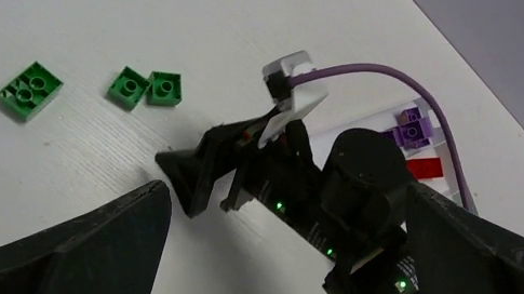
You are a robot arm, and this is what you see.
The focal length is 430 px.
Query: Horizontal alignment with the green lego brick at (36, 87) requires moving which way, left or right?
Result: Left
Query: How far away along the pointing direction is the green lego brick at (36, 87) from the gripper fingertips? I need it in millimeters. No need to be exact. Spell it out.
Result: Two hundred seventeen millimetres
